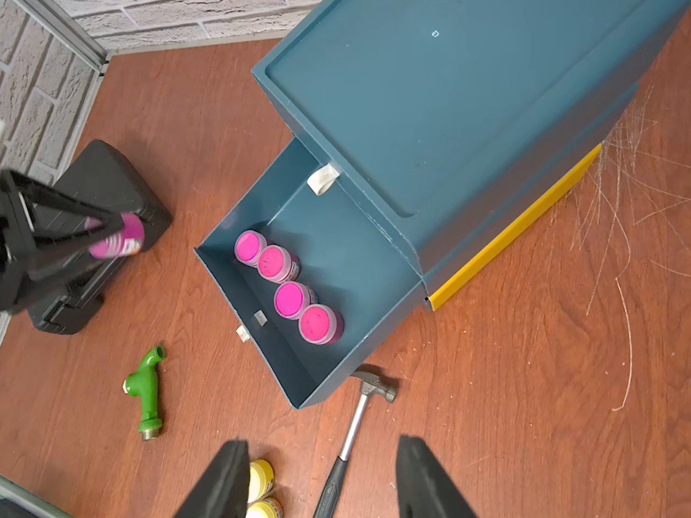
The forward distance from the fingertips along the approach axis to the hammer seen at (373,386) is 22.4 centimetres.
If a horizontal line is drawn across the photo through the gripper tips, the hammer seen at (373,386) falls above it.
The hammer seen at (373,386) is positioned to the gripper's right.
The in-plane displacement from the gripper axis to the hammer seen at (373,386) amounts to 4.9 centimetres right and 20.1 centimetres down.
